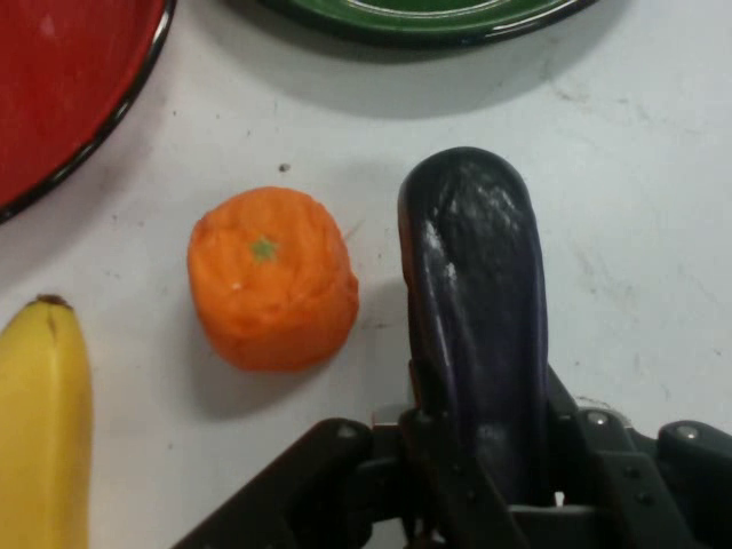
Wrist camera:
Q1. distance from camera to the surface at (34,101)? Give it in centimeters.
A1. The surface at (34,101) sits about 29.4 centimeters away.

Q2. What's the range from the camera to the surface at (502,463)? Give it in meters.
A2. Roughly 0.150 meters from the viewpoint.

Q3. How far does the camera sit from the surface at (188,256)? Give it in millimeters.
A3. It's 224 millimeters away.

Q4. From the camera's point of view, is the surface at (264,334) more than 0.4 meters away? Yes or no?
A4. no

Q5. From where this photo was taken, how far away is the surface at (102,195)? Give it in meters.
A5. It's roughly 0.284 meters from the lens.

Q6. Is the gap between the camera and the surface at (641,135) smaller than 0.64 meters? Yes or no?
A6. yes

